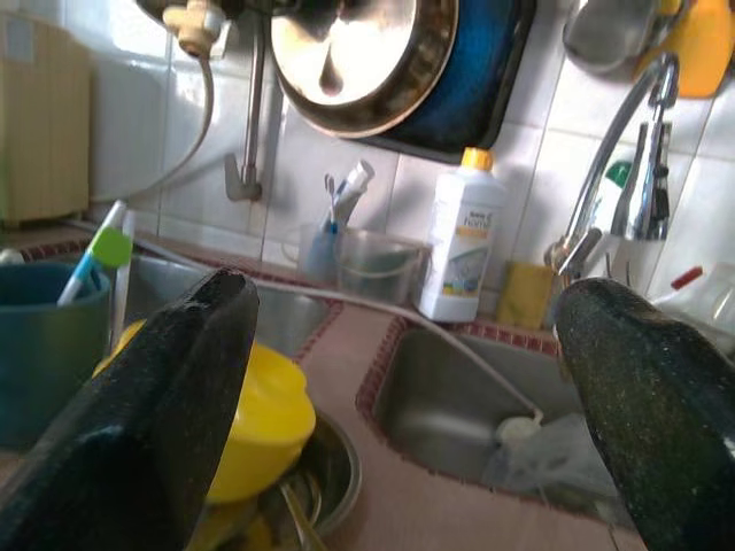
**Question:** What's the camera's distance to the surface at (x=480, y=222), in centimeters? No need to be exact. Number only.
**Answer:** 59

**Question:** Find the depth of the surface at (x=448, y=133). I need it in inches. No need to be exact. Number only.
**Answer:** 24

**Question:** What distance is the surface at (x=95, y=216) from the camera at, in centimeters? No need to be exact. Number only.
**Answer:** 79

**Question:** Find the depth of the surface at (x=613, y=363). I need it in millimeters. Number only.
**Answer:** 79

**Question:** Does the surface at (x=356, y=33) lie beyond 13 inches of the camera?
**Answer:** Yes

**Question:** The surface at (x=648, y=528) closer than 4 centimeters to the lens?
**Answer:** No

